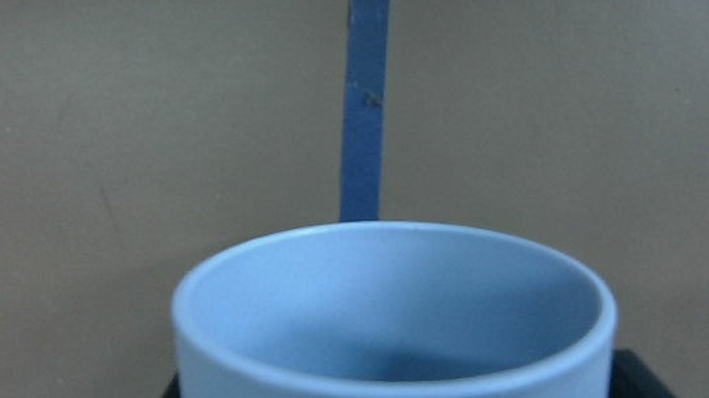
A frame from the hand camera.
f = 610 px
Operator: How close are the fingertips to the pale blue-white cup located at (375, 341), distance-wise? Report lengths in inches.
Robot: approximately 0.8 in
